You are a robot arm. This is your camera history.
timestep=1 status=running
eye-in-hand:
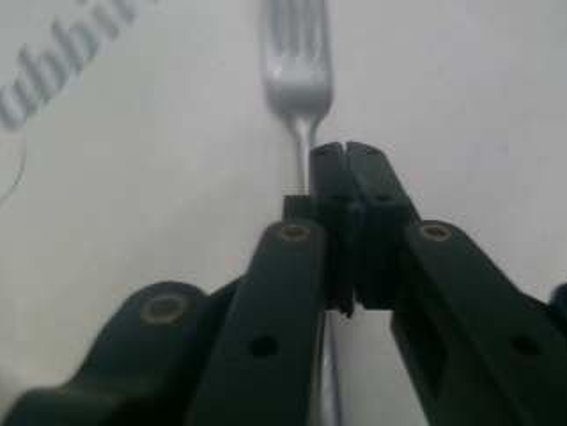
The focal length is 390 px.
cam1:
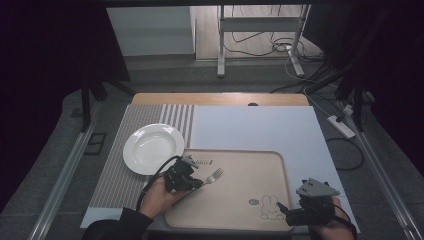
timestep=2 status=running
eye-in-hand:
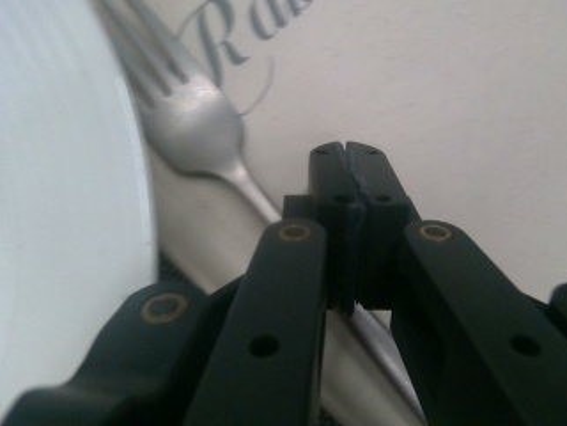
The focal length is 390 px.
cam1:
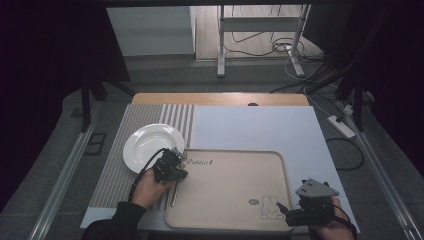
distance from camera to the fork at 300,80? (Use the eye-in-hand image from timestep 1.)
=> ~13.4 centimetres.
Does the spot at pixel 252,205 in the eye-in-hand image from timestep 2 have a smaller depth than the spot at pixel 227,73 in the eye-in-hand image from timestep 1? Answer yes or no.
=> Yes.
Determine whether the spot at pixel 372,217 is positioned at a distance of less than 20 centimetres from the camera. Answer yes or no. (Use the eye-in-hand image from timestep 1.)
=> Yes.
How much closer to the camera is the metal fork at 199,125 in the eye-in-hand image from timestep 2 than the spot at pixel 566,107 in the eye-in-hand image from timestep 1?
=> 3.7 centimetres.
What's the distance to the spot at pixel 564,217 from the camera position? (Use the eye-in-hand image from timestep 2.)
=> ~11.1 centimetres.
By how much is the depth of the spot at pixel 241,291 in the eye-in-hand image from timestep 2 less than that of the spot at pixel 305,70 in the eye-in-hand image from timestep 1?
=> 7.0 centimetres.
